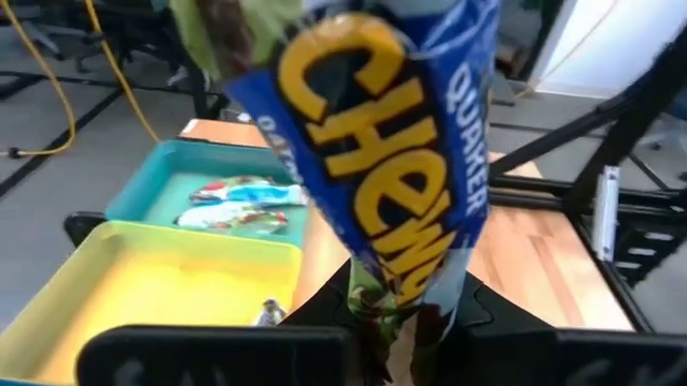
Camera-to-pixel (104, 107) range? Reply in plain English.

It's roughly 2.30 meters from the lens.

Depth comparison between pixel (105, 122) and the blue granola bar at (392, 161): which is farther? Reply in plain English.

That would be pixel (105, 122).

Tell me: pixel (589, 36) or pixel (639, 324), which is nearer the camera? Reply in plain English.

Pixel (639, 324), I think.

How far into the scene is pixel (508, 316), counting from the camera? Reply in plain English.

About 0.06 meters.

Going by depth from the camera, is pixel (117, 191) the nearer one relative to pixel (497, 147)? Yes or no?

Yes

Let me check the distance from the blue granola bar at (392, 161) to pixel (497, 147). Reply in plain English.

It's about 2.62 meters.

